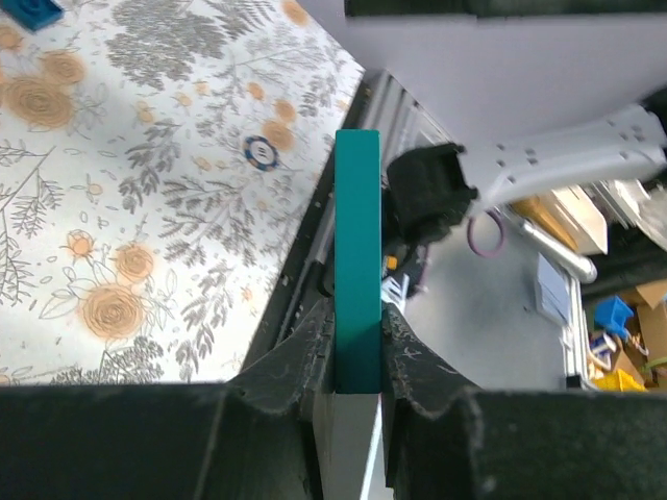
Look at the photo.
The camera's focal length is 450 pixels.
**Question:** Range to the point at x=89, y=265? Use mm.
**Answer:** 337 mm

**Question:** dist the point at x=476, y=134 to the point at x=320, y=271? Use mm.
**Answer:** 437 mm

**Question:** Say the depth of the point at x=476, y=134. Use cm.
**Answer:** 74.8 cm

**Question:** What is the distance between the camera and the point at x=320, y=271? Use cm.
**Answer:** 47.0 cm

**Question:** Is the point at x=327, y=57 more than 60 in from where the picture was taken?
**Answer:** Nope

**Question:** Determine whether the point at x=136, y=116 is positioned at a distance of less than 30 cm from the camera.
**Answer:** Nope

